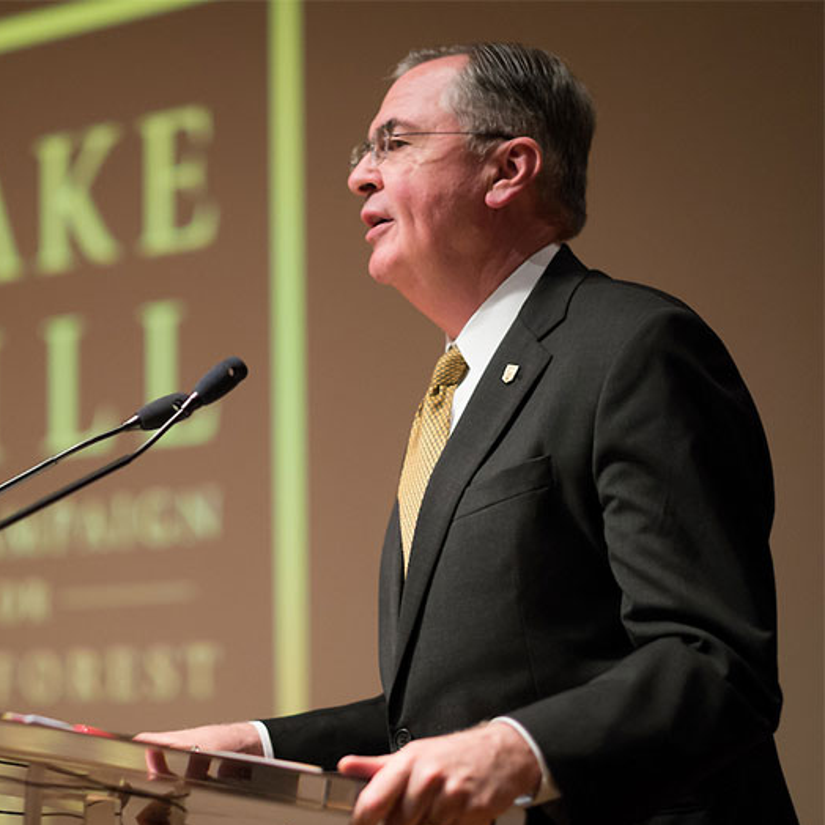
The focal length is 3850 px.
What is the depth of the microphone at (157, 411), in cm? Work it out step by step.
Edges: (136, 428), (185, 393)
True span parallel to the image plane ≈ 5.4 cm
Span in pixels = √((185 - 136)² + (428 - 393)²) = 60 px
Distance from the camera = focal length × true span / span in pixels = 3850 × 5.4 / 60 = 346.5 cm
